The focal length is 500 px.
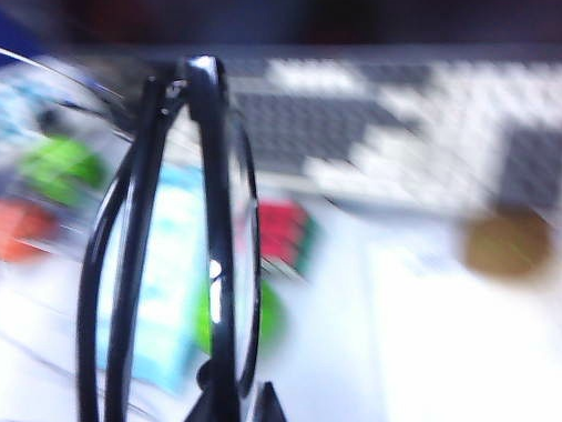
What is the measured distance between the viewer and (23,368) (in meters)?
0.565

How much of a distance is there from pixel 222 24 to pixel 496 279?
0.281 m

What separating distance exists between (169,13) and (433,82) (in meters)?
0.245

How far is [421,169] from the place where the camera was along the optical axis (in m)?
0.448

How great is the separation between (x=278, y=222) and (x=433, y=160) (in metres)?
0.149

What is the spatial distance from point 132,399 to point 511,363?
34.6 cm

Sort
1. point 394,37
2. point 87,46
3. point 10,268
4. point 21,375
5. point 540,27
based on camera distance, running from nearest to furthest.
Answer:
point 540,27
point 394,37
point 87,46
point 21,375
point 10,268

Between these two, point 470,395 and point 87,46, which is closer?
point 470,395

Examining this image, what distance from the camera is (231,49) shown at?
0.380 meters

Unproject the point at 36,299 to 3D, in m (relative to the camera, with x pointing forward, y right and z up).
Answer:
(0.601, -0.287, -0.103)

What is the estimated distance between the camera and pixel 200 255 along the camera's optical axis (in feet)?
1.618

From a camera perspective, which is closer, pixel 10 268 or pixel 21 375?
pixel 21 375

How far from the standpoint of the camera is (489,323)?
15.79 inches

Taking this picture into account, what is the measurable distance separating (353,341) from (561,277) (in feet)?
0.576

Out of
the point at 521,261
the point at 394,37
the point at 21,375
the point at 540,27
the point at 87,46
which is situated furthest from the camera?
the point at 21,375

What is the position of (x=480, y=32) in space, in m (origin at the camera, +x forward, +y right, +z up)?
(0.282, 0.113, 0.100)

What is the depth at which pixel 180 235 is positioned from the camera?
509mm

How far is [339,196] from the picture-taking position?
0.483 meters

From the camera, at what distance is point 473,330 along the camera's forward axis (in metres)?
0.404

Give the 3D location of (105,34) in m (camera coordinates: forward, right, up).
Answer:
(0.421, -0.146, 0.147)

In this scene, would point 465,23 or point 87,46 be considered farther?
point 87,46

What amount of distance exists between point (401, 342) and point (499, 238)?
0.118 meters

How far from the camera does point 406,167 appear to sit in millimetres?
454
